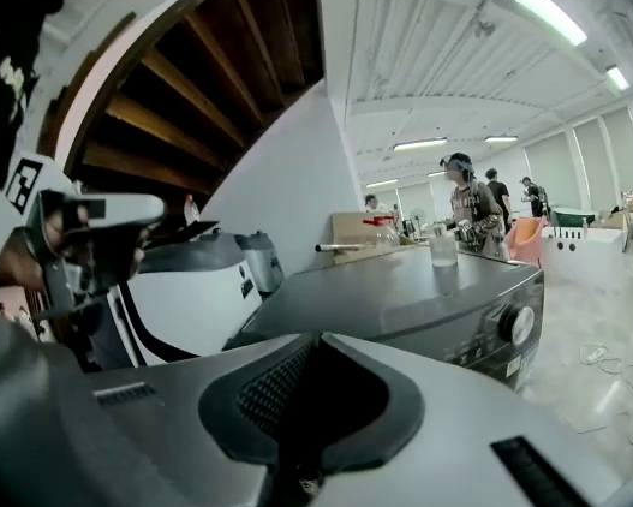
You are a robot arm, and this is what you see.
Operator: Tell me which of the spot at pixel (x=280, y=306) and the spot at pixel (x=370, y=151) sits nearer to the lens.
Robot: The spot at pixel (x=280, y=306) is nearer the lens.
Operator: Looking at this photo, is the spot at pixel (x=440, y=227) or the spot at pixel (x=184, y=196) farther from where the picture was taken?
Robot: It's the spot at pixel (x=184, y=196).
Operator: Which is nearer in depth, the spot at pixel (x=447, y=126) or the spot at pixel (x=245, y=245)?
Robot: The spot at pixel (x=245, y=245), I think.
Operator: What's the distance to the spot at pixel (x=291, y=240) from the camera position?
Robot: About 169 cm.
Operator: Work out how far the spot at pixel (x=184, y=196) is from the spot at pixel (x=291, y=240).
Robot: About 115 cm apart.
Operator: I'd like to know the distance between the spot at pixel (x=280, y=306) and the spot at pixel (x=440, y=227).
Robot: roughly 44 cm
